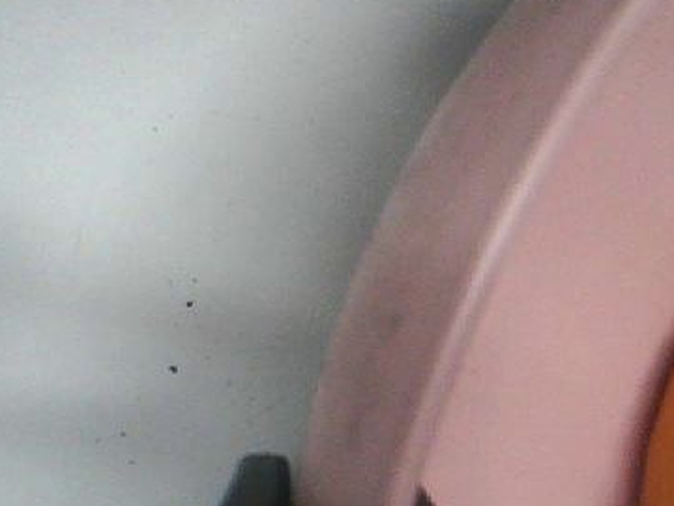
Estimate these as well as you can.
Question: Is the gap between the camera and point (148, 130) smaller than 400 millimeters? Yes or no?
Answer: Yes.

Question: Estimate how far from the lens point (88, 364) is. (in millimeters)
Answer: Around 173 millimeters.

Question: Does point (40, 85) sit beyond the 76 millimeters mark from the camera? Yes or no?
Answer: Yes.

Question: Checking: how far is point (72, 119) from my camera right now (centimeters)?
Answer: Around 16 centimeters.

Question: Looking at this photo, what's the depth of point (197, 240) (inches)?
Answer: Around 7 inches.

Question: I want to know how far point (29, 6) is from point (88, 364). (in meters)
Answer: Around 0.06 meters.

